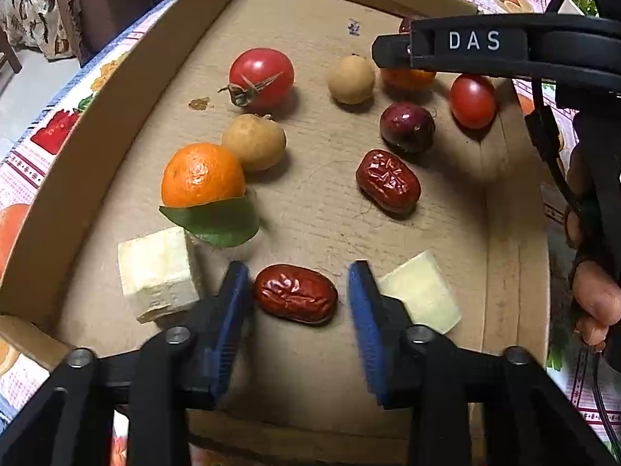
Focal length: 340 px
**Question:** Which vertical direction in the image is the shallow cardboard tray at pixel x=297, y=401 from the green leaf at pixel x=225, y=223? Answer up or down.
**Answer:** down

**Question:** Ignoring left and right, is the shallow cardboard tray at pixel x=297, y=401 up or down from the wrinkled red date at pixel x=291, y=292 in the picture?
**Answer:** down

